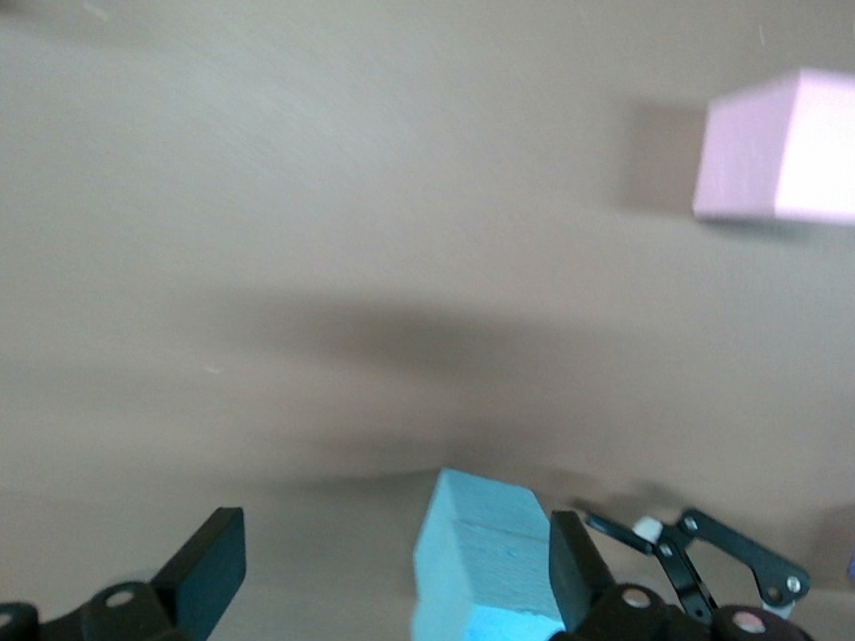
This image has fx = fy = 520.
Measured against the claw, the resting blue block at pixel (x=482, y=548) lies right.
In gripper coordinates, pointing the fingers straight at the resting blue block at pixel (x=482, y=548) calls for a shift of 0.03 metres to the right and 0.05 metres down.
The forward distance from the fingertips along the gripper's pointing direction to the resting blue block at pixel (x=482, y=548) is 0.08 metres.
